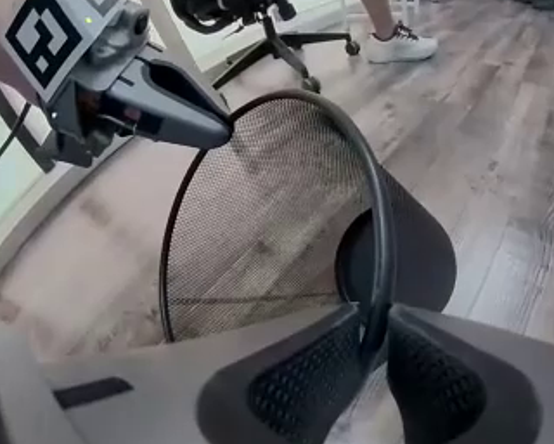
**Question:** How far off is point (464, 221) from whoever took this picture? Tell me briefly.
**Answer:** 384 mm or so.

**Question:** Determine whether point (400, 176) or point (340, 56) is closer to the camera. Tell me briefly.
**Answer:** I'd say point (400, 176).

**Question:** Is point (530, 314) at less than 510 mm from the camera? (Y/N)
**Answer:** Y.

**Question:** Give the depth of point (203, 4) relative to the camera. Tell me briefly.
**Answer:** Its depth is about 762 mm.

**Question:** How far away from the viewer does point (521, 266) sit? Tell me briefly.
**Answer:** Somewhere near 294 mm.

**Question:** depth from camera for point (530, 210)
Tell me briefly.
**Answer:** About 327 mm.

